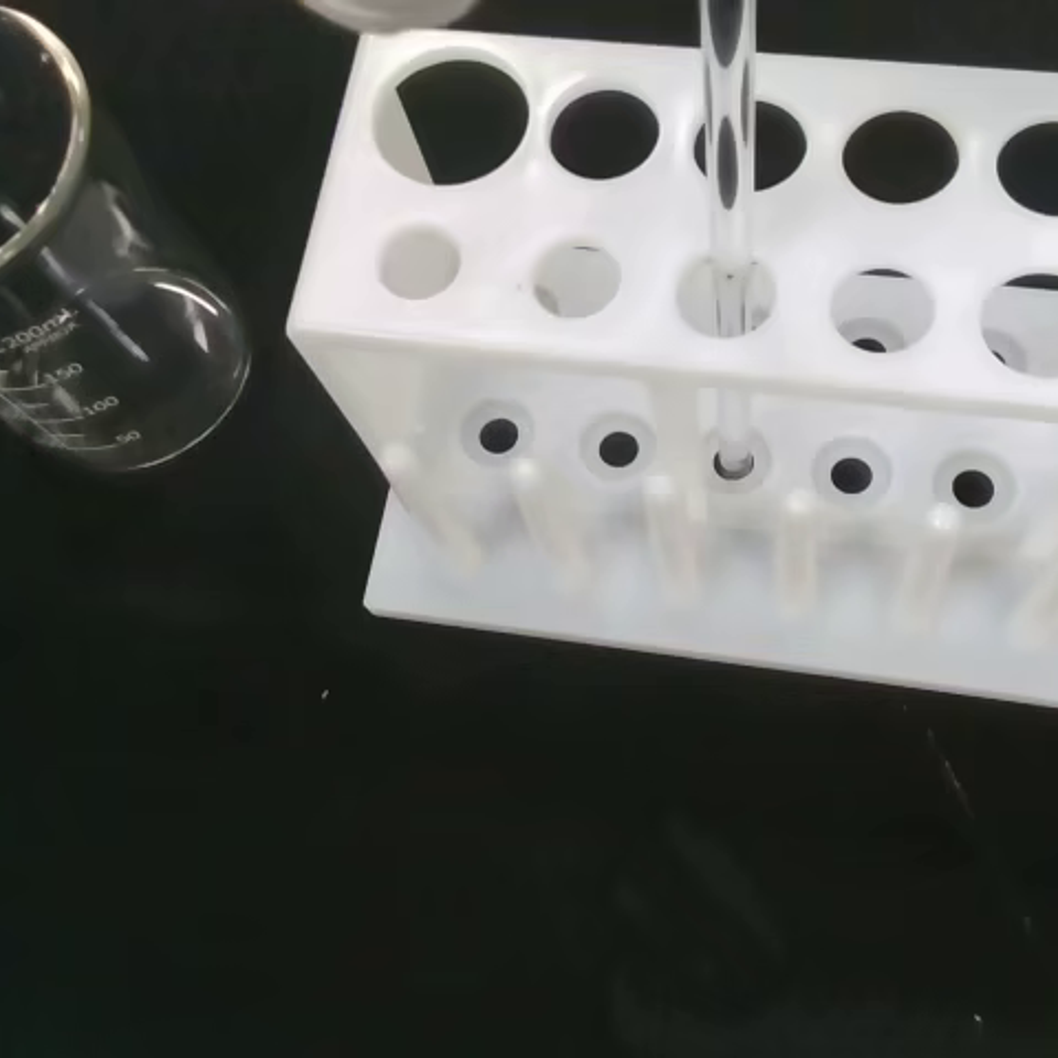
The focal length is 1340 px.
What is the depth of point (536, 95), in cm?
26.4
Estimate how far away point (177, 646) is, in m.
0.33
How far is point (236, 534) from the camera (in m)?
0.33
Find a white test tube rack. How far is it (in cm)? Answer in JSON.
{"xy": [801, 287], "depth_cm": 24.5}
